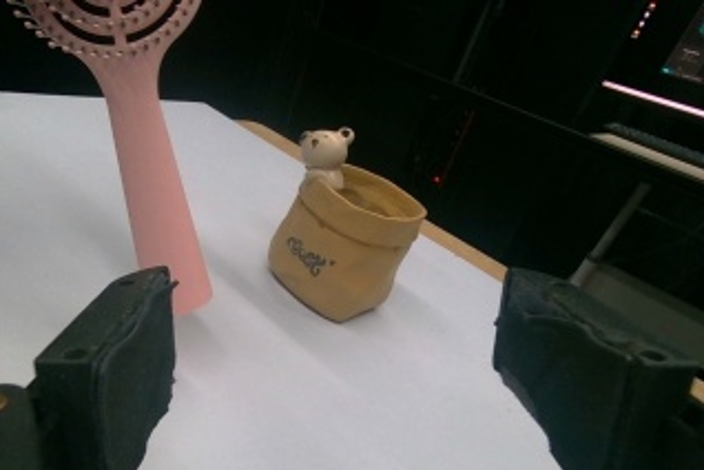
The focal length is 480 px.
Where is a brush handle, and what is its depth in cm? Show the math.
Location: (156, 198)
Edge pixels: (126, 70), (184, 314)
Apparent span = √((184 − 126)² + (314 − 70)²) = 251 px
Actual span ≈ 10.1 cm
Depth = focal length × actual span ÷ apparent span = 480 × 10.1 ÷ 251 = 19.3 cm
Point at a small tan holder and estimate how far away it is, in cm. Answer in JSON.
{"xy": [344, 238], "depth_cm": 27.5}
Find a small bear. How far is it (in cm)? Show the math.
Location: (322, 142)
Edge pixels: (302, 149), (345, 159)
Apparent span = √((345 − 302)² + (159 − 149)²) = 44 px
Actual span ≈ 2.6 cm
Depth = focal length × actual span ÷ apparent span = 480 × 2.6 ÷ 44 = 28.4 cm
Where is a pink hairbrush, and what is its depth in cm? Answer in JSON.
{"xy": [120, 34], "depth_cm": 18.0}
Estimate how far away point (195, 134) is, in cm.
53.5
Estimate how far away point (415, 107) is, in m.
1.570
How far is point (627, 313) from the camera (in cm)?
151.5
